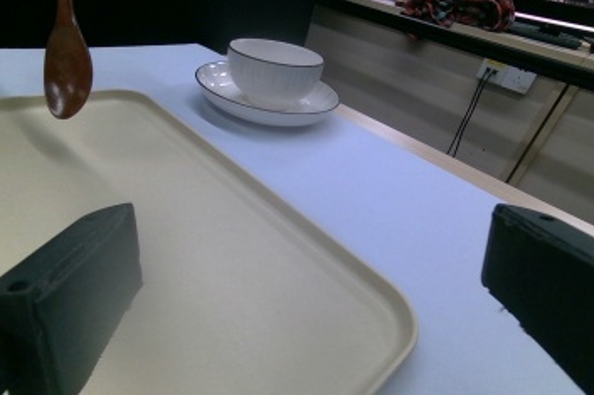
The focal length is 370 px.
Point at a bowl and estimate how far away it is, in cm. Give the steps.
Position in the image: (275, 68)
Edges: (230, 68), (316, 82)
Span in the image = √((316 − 230)² + (82 − 68)²) = 87 px
True span ≈ 9.9 cm
Depth = focal length × true span ÷ span in the image = 370 × 9.9 ÷ 87 = 42.1 cm
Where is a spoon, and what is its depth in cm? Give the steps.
Position in the image: (68, 57)
Edges: (46, 55), (90, 55)
Span in the image = 90 − 46 = 44 px
True span ≈ 3.0 cm
Depth = focal length × true span ÷ span in the image = 370 × 3.0 ÷ 44 = 25.2 cm
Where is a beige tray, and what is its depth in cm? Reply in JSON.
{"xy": [263, 315], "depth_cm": 20.7}
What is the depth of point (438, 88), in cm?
144.3
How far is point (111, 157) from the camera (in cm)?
30.8
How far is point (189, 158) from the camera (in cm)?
32.6
